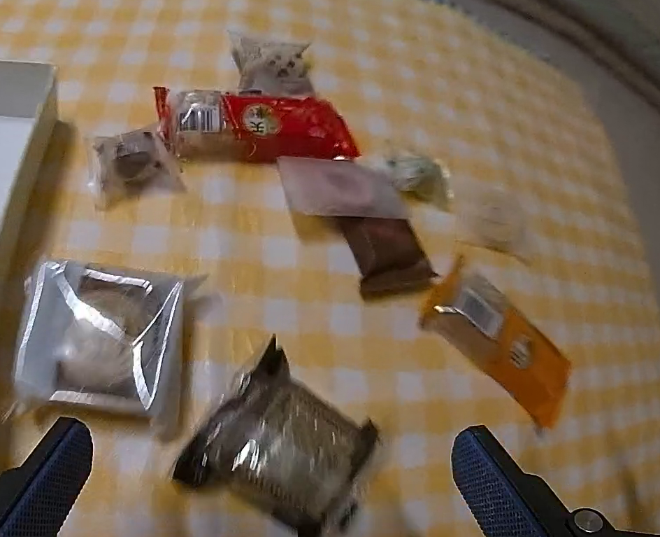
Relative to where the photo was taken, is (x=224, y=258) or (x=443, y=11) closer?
(x=224, y=258)

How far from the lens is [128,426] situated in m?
0.237

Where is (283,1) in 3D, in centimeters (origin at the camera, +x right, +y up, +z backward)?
(-4.3, 31.1, -44.2)

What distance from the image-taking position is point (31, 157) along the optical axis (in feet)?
0.761

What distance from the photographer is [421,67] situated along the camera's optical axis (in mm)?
489

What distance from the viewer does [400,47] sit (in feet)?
1.606

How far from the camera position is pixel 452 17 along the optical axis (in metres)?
0.593

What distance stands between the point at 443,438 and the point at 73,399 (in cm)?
27.1

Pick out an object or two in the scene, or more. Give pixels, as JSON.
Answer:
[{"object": "dark shiny packet", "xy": [281, 460]}, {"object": "brown packet", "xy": [386, 250]}, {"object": "red packet", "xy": [263, 127]}, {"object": "silver packet", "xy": [103, 344]}, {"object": "pale pink packet", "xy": [340, 190]}, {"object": "small clear packet", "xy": [134, 159]}]

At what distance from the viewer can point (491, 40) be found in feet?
2.010

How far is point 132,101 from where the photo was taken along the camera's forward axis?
32.3cm

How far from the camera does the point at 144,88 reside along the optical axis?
332mm

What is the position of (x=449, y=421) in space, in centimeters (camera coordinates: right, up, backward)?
(10.0, -12.1, -33.3)

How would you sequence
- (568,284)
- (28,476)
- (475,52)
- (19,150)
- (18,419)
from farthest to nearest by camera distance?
(475,52) > (568,284) > (19,150) > (18,419) > (28,476)

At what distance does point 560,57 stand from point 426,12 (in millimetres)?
309

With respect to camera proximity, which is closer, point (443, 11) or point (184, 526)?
point (184, 526)

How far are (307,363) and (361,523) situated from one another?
0.408 feet

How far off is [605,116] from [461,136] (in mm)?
512
